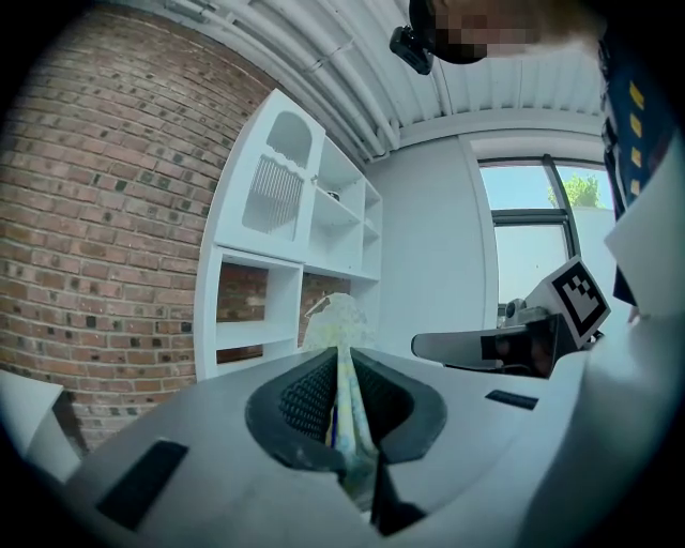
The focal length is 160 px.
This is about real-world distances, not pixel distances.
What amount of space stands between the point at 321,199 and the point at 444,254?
40.21 inches

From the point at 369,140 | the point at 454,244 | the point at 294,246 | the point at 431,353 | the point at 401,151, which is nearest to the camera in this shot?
the point at 431,353

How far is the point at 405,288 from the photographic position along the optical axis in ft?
4.205

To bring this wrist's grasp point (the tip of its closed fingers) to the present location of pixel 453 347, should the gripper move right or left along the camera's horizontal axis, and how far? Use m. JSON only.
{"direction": "right", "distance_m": 0.087}

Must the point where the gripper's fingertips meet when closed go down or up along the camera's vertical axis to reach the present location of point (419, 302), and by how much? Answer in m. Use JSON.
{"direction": "down", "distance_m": 0.198}

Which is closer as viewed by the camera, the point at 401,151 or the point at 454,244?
the point at 454,244

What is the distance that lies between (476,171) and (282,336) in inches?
72.00

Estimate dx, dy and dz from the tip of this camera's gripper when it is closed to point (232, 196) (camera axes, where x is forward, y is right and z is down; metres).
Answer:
(0.238, -0.292, -0.246)

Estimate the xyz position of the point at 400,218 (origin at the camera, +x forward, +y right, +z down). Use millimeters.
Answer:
(1390, 530, -477)

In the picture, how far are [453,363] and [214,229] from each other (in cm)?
50.5

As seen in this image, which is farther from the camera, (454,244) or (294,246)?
(454,244)

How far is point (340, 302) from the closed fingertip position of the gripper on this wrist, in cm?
4.0

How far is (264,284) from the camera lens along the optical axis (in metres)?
0.758

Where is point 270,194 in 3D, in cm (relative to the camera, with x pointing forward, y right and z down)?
(44.5, -22.3, -23.6)

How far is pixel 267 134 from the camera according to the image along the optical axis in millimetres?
402

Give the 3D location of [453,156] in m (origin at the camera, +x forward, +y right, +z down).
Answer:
(1.160, 1.046, -1.083)

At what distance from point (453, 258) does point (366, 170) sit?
135.6 cm

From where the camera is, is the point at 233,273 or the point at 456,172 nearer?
the point at 233,273

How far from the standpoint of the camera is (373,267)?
110.4 cm

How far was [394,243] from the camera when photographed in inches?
54.88

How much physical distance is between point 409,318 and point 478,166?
158.3cm

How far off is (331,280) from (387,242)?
0.649 m

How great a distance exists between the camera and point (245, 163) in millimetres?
364

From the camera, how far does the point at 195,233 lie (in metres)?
0.494

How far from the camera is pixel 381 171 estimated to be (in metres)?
1.576

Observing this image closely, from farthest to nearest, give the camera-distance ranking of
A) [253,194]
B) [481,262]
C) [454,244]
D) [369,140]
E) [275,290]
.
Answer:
1. [369,140]
2. [454,244]
3. [481,262]
4. [275,290]
5. [253,194]

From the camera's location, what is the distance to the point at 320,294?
1086 millimetres
